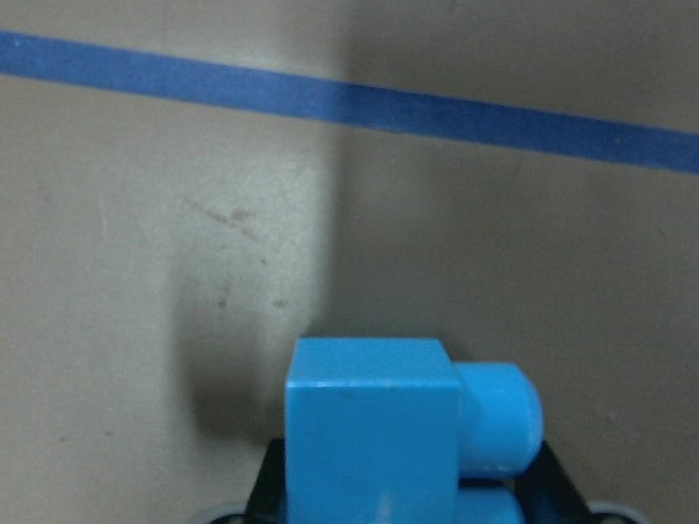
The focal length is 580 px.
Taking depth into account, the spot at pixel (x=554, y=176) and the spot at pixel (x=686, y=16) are 5 centimeters apart.
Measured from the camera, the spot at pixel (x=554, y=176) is 15 centimeters away.
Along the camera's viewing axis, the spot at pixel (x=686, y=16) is 14 centimeters out.
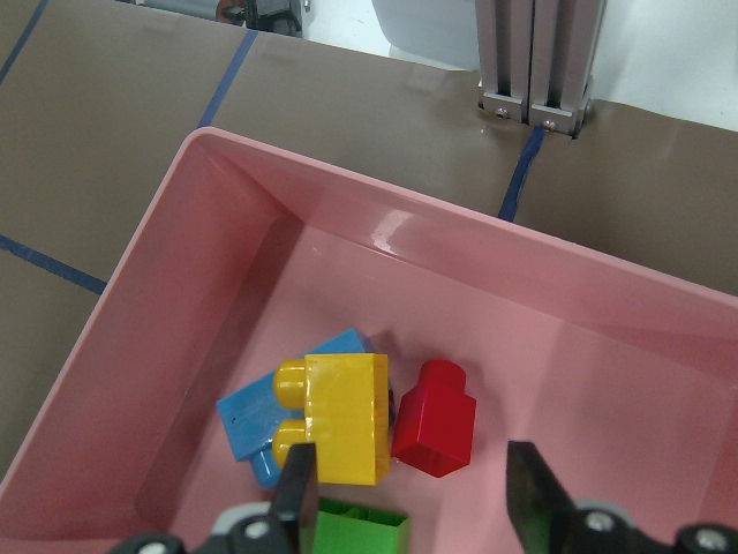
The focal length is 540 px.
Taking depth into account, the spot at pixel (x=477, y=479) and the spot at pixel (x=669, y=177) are 21 centimeters apart.
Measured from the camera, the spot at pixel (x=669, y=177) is 32 centimeters away.
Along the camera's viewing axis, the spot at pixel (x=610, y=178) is 33 centimeters out.
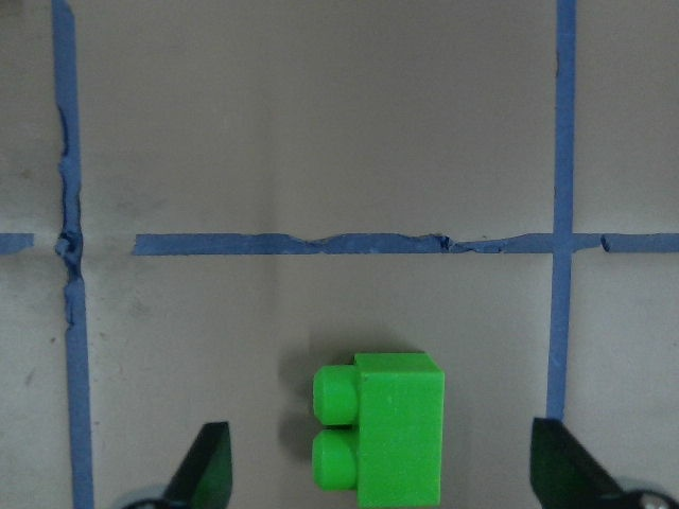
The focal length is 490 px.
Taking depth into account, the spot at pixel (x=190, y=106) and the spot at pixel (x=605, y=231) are 21 centimeters apart.
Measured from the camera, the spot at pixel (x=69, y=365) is 23 centimeters away.
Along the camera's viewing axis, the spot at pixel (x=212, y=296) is 23 centimeters out.
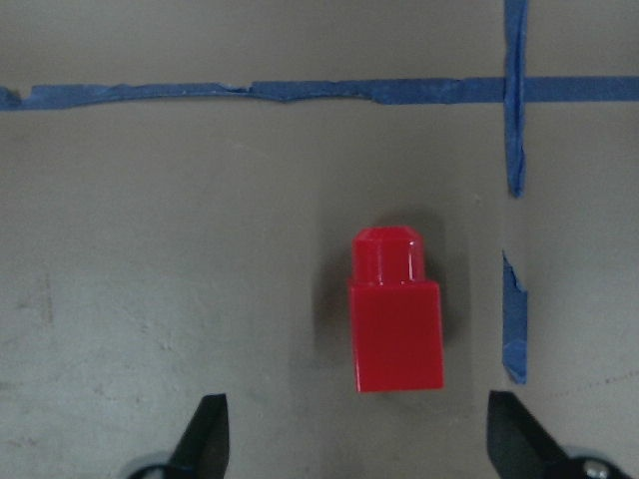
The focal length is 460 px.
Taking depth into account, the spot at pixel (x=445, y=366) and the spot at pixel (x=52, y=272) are 17 centimeters apart.
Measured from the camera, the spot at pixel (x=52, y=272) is 19 centimeters away.
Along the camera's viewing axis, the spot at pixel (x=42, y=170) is 19 centimeters out.
